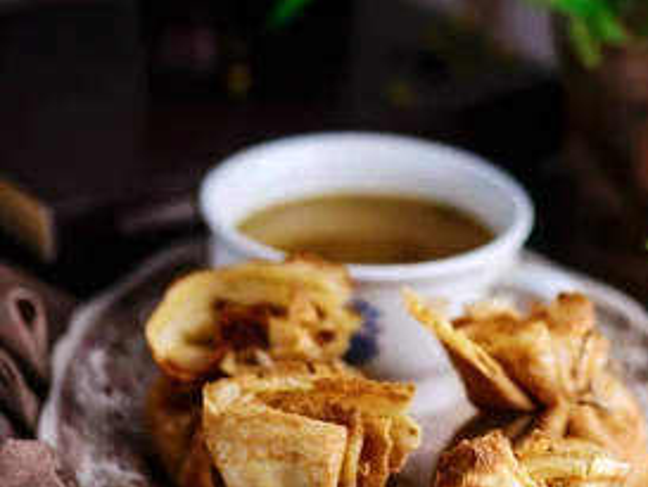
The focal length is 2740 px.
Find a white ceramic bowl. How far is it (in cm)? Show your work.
Position in the image: (378, 176)
Opposite edges: (212, 169), (504, 272)
Span in the image = sqrt((504 - 212)^2 + (272 - 169)^2) = 310 px
Actual span: about 12.7 cm
Depth = focal length * actual span / span in the image = 2740 * 12.7 / 310 = 112.3 cm
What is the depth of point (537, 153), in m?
1.291
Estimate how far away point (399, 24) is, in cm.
137.5
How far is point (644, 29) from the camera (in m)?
1.151
